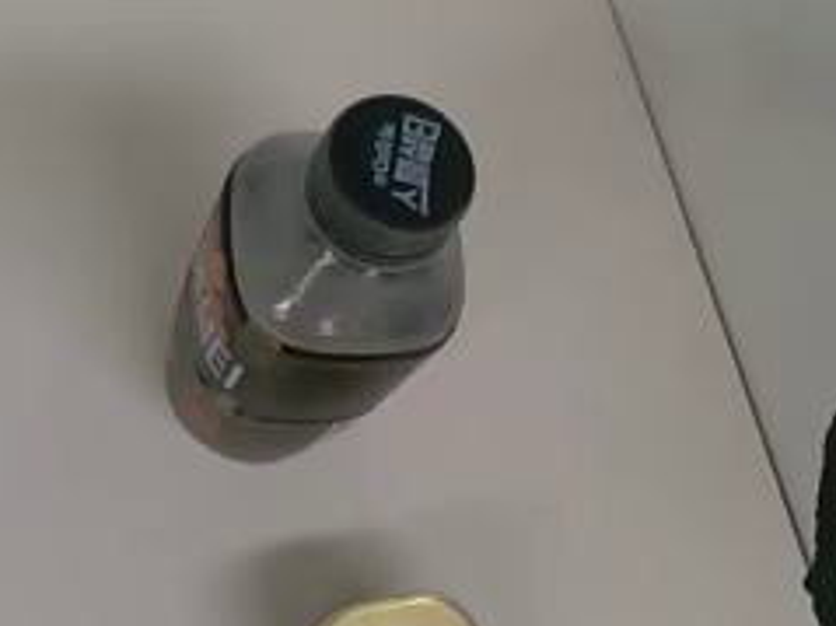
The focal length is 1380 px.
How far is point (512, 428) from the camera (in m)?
0.511
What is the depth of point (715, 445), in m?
0.540
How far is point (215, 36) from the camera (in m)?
0.523
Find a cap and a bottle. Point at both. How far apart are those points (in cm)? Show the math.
Cap: pixel (393, 169), depth ≈ 33.6 cm
Bottle: pixel (323, 274), depth ≈ 35.1 cm
Difference in the image plane ≈ 3.1 cm
Depth difference = 35.1 − 33.6 = 1.5 cm
Straight-line distance = √(difference in the image plane² + depth difference²) = √(3.1² + 1.5²) = 3.4 cm
